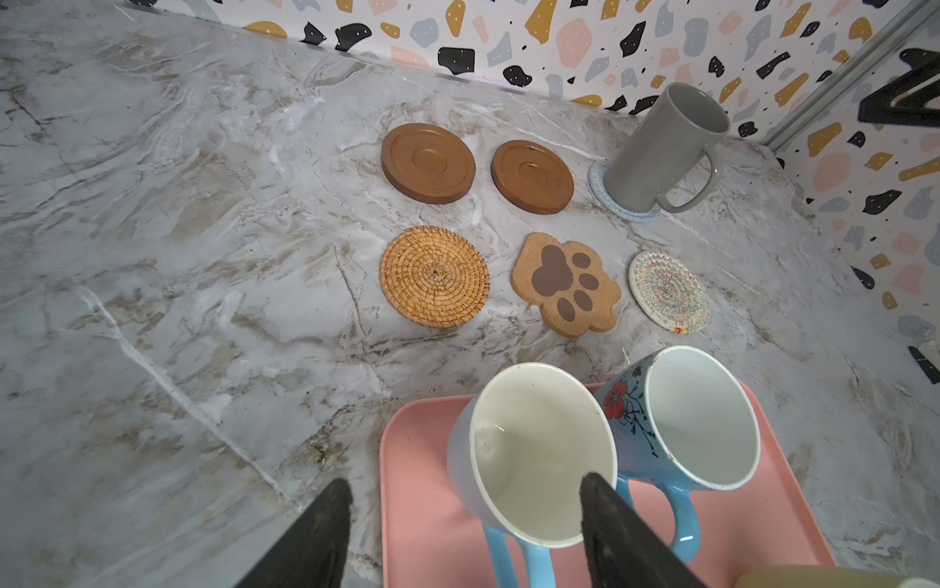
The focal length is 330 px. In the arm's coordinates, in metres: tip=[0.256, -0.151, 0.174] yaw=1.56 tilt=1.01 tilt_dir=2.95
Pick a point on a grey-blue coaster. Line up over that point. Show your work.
Grey-blue coaster: at (622, 210)
Spot straight below the gripper: (401, 500)
Offset right in the picture ≈ 0.257 m
Offset up in the picture ≈ 0.311 m
Picture right, in the arm's axes = (cos(yaw), sin(yaw)) = (cos(1.56), sin(1.56)) = (0.011, 1.000)
Picture up, in the arm's axes = (-sin(yaw), cos(yaw)) = (-1.000, 0.011)
Move = offset right × picture right + offset up × picture up = 0.257 × (0.011, 1.000) + 0.311 × (-1.000, 0.011) = (-0.308, 0.260) m
New position = tip + move = (0.256, -0.151) + (-0.308, 0.260) = (-0.052, 0.109) m
Length of the move = √((-0.308)² + 0.260²) = 0.403 m
Lined up before moving (within 0.02 m)? 0.403 ≥ 0.02, so no
